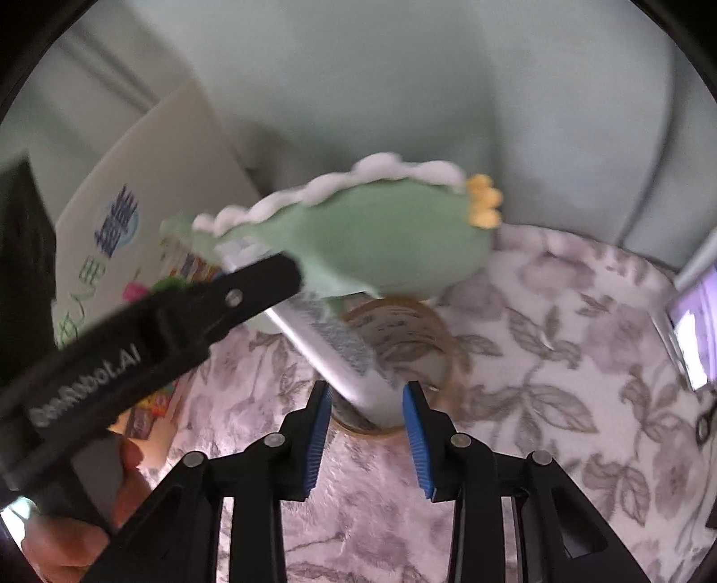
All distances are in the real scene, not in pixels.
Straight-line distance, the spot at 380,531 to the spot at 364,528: 0.011 metres.
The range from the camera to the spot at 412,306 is 0.161 metres.
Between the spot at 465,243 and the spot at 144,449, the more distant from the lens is the spot at 144,449.
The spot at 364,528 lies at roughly 0.150 metres from the camera.
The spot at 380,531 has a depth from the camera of 0.146 metres.
